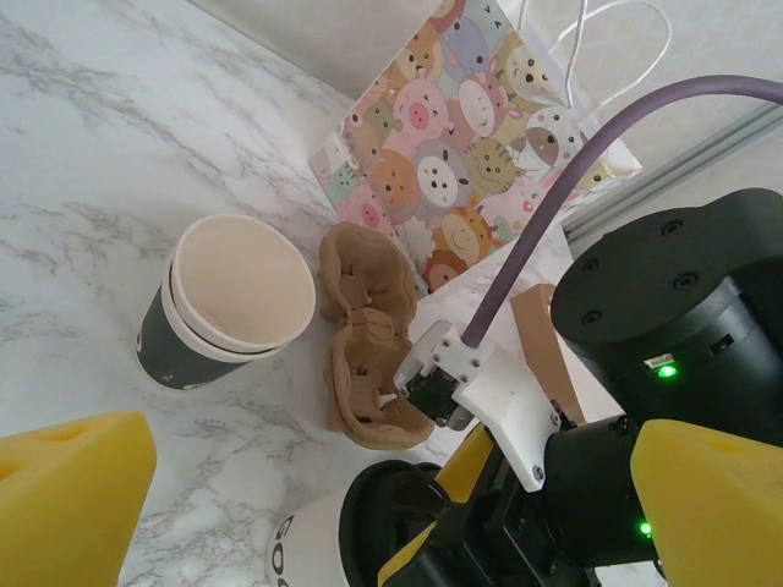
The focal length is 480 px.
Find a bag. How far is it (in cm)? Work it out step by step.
Position in the image: (444, 158)
Endpoints: (382, 233), (534, 54)
Size in pixels = √((534 - 382)² + (233 - 54)²) = 235 px
Physical size ≈ 22.5 cm
Distance = focal length × physical size / size in pixels = 480 × 22.5 / 235 = 46.0 cm
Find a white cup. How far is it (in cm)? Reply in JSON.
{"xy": [242, 287], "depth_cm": 33.1}
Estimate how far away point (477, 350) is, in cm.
18.9
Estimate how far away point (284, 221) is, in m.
0.495
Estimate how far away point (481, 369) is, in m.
0.208
